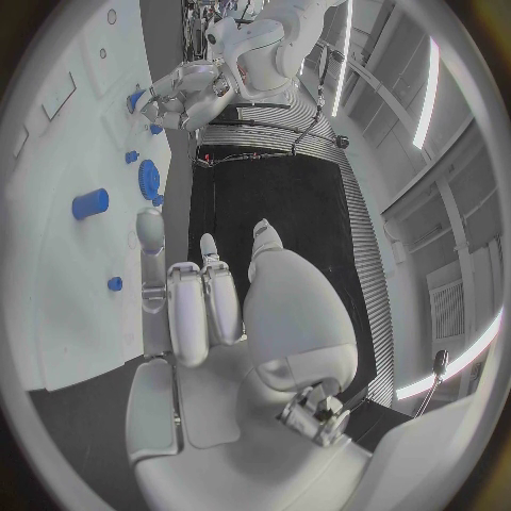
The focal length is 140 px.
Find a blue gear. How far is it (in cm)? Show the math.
Position in the image: (148, 175)
Edge pixels: (149, 160), (149, 199)
Span in pixels = 199 - 160 = 39 px
True span: about 5.6 cm
Distance = focal length * true span / span in pixels = 140 * 5.6 / 39 = 20.1 cm
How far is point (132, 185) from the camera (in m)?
0.163
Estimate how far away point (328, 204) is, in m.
1.082
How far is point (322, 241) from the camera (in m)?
0.998
